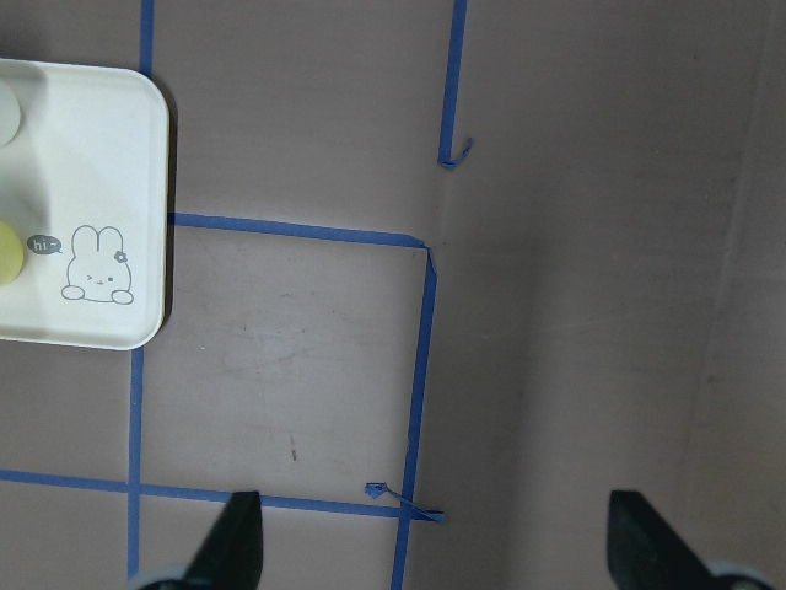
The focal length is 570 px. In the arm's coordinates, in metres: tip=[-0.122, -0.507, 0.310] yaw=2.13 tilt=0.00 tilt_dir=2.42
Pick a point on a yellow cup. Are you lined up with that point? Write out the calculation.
Yellow cup: pixel (12, 251)
Spot straight below the gripper: (413, 323)
Offset right in the image: about -0.317 m
Offset up in the image: about 0.069 m
Image right, in the arm's axes = (cos(yaw), sin(yaw)) = (cos(2.13), sin(2.13)) = (-0.531, 0.848)
Image up, in the arm's axes = (-sin(yaw), cos(yaw)) = (-0.848, -0.531)
Move = offset right * image right + offset up * image up = -0.317 * (-0.531, 0.848) + 0.069 * (-0.848, -0.531) = (0.110, -0.305) m
New position = tip + move = (-0.122, -0.507) + (0.110, -0.305) = (-0.012, -0.812) m
Length of the move = sqrt(0.110^2 + (-0.305)^2) = 0.324 m
Lined up (within 0.02 m)? 0.324 >= 0.02, so no
